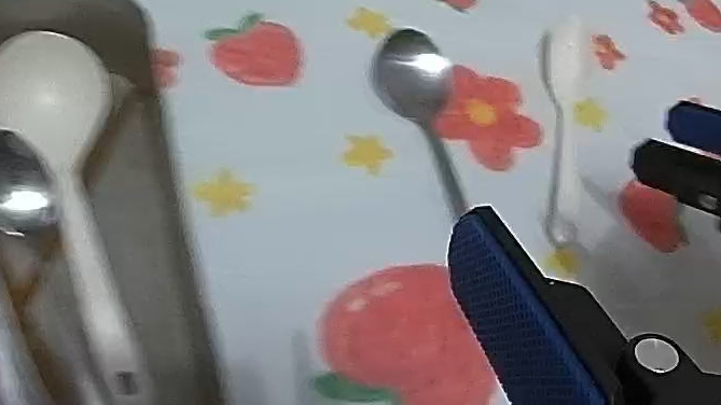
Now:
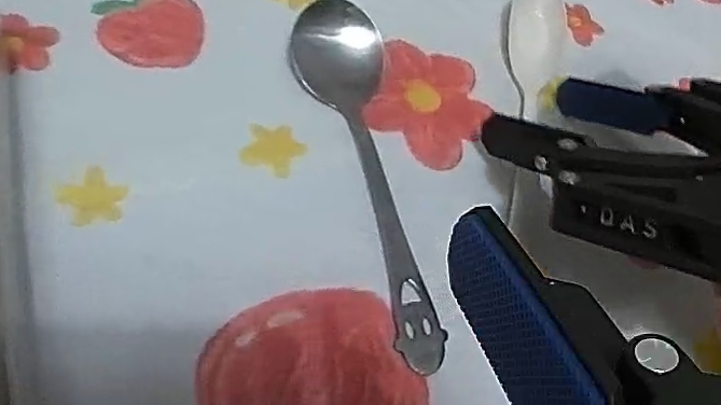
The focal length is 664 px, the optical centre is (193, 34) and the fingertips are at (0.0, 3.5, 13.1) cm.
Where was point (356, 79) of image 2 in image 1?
[429, 97]
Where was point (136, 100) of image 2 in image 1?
[252, 114]
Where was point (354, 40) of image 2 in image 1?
[427, 65]
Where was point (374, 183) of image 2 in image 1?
[447, 182]
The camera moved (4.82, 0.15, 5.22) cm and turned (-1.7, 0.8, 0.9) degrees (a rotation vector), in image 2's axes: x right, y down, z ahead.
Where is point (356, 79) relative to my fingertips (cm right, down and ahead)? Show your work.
Match in image 1: (429, 97)
Lens distortion: too large to triangulate
Estimated depth ≈ 27.3 cm
Right of the camera ≈ 6.9 cm
Down from the camera ≈ 1.9 cm
Offset = (right, down, depth) − fingertips = (6.9, 1.9, 27.3) − (0.0, 3.5, 13.1) = (6.9, -1.6, 14.2) cm
Between the fingers? no
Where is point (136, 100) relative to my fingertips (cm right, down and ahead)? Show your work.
Match in image 1: (252, 114)
Lens distortion: small
Corrected for the turn = (252, 114) rotated by (1.7, -0.8, -0.9) degrees = (244, 93)
Parallax in x = 244 − 136 = 108 px
Pixels from centre = 244 − 193 = 51 px
Depth = (focal length × move right − pixels from centre × move ahead) / parallax = (664 × 4.82 − 51 × 5.22) / 108 = (3200.48 − 266.22) / 108 = 2934.26 / 108 = 27.2 cm
Right of the camera = (x − centre x) × depth / focal length = (136 − 193) × 27.2 / 664 = -2.3 cm
Down from the camera = (y − centre y) × depth / focal length = (100 − 34) × 27.2 / 664 = 2.7 cm
Offset = (right, down, depth) − fingertips = (-2.3, 2.7, 27.2) − (0.0, 3.5, 13.1) = (-2.3, -0.8, 14.1) cm
Between the fingers? no
